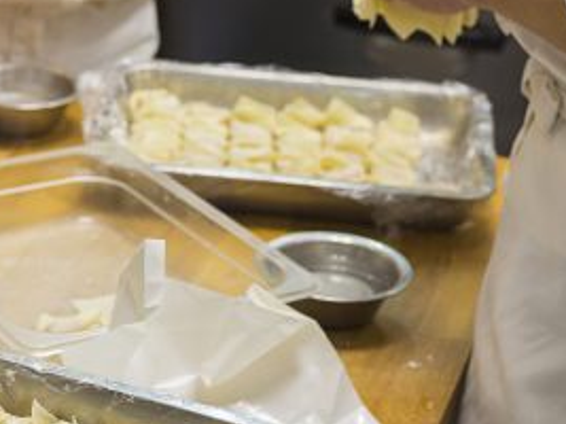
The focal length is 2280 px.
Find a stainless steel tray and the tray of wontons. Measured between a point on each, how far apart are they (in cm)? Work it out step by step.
Stainless steel tray: pixel (321, 198), depth ≈ 205.2 cm
Tray of wontons: pixel (304, 138), depth ≈ 216.1 cm
Difference in the image plane ≈ 5.7 cm
Depth difference = 216.1 − 205.2 = 10.9 cm
Straight-line distance = √(difference in the image plane² + depth difference²) = √(5.7² + 10.9²) = 12.3 cm
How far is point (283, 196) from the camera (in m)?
2.059
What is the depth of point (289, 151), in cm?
213.0
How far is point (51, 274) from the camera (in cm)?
192.5
